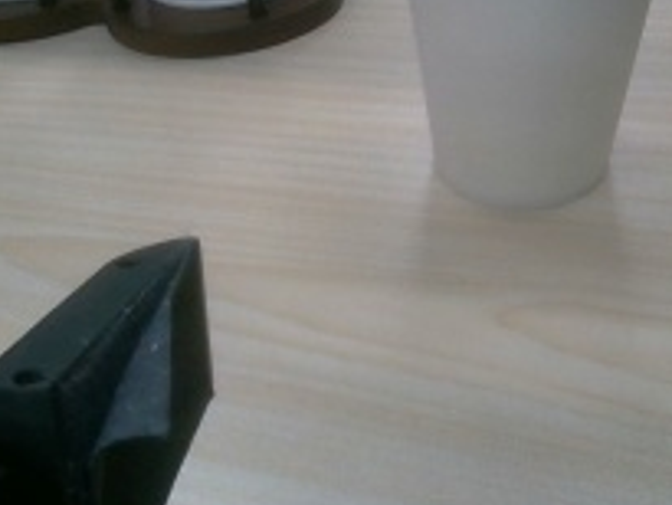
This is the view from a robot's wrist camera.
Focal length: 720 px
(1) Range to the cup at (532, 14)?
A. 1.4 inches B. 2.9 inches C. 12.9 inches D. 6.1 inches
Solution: D
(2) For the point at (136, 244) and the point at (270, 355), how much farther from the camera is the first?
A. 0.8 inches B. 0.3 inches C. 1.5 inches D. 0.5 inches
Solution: C
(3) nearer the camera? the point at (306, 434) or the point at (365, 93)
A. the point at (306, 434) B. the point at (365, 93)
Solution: A
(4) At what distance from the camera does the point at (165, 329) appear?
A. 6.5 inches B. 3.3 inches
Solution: B
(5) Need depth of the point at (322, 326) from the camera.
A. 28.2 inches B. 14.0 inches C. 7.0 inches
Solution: C
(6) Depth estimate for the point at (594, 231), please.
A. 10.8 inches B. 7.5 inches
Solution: B
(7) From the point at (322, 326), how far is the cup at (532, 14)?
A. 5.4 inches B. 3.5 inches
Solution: B
